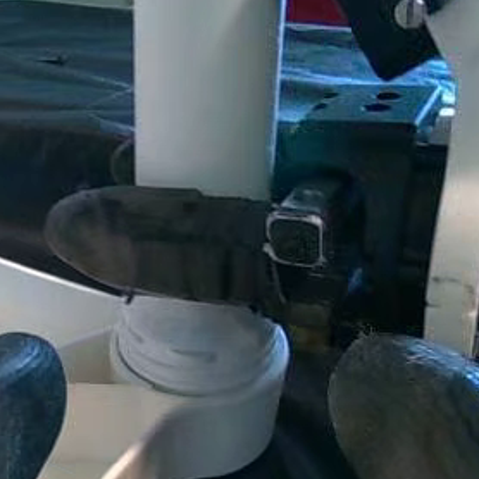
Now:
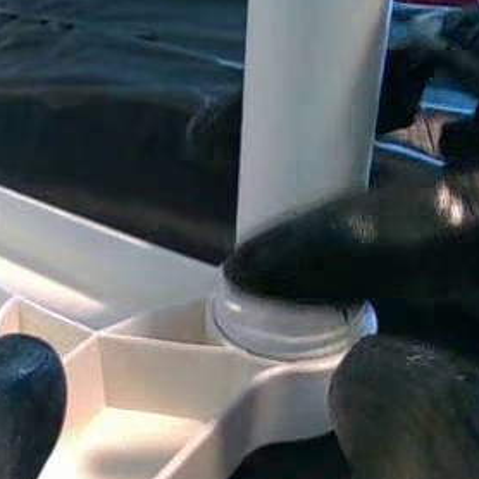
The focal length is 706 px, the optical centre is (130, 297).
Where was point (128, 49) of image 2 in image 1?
[32, 74]
